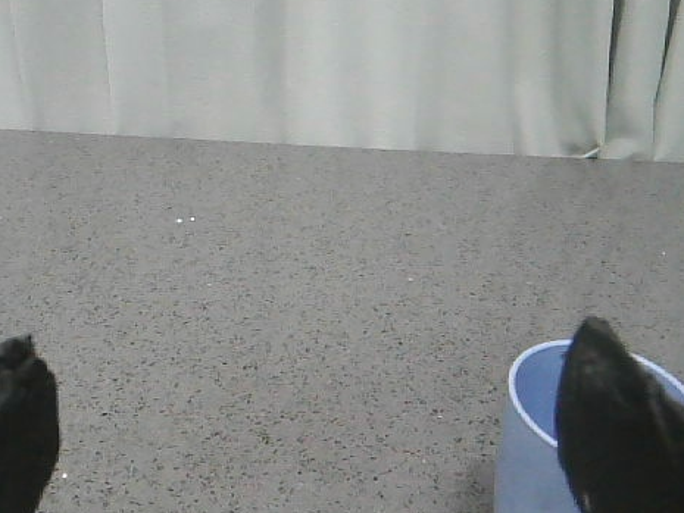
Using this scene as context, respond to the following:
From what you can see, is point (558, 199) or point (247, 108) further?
point (247, 108)

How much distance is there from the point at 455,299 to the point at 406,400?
0.122 meters

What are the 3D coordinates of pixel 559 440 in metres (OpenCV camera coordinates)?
(0.030, 0.026, 0.102)

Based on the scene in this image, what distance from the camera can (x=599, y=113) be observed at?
764 millimetres

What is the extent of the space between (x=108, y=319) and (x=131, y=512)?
0.167 m

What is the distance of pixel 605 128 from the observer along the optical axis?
777 millimetres

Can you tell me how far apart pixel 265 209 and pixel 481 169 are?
0.243 metres

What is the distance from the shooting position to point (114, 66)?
2.396 feet

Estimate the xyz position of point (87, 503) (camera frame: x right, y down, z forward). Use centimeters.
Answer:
(-13.0, 12.6, 37.0)

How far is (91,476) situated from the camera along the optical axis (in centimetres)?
38.5

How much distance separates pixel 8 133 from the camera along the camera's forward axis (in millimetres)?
764

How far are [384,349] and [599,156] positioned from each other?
43.1 cm

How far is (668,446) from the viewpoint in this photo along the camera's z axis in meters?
0.079

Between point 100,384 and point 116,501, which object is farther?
point 100,384

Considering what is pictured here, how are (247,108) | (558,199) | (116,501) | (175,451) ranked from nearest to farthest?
(116,501) → (175,451) → (558,199) → (247,108)

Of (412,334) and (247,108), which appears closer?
(412,334)

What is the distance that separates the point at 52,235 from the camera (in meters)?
0.592

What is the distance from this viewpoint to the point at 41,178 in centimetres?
67.8

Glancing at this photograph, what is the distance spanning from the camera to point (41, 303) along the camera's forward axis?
1.678ft

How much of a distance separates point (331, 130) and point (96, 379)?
418mm

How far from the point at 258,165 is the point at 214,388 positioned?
33.3 centimetres

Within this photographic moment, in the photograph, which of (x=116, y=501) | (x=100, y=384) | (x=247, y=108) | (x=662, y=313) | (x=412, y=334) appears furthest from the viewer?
(x=247, y=108)

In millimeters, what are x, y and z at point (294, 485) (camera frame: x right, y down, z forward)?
(-25, 122, 388)
